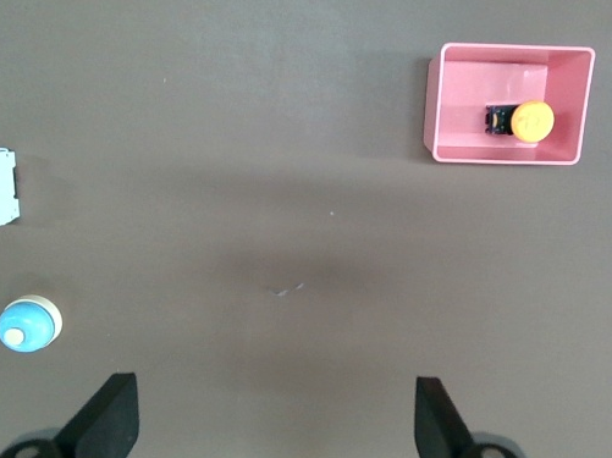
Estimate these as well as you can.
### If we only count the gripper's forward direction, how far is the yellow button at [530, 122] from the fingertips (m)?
Approximately 0.281 m.

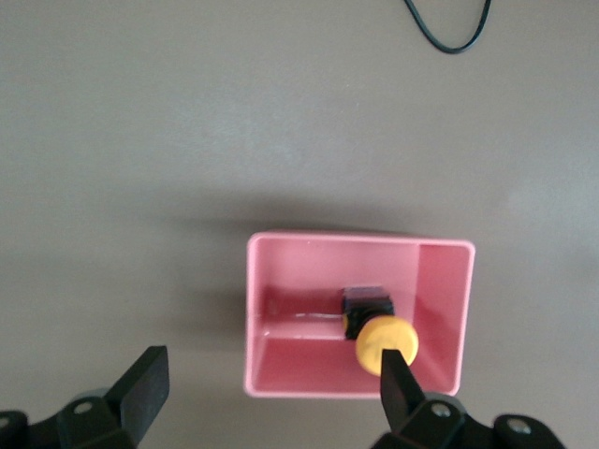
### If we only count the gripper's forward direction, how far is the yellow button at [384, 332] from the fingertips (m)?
Approximately 0.057 m.

